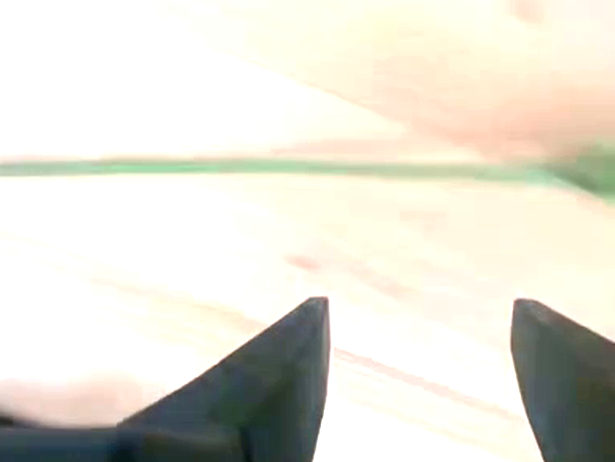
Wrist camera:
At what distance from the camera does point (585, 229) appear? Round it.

0.18 m

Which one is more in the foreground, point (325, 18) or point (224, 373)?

point (224, 373)

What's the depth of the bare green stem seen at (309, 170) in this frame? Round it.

0.19 m

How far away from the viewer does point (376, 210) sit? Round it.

0.20 m

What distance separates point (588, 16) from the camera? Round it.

0.16 m

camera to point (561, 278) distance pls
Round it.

0.19 m

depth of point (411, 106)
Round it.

0.18 m

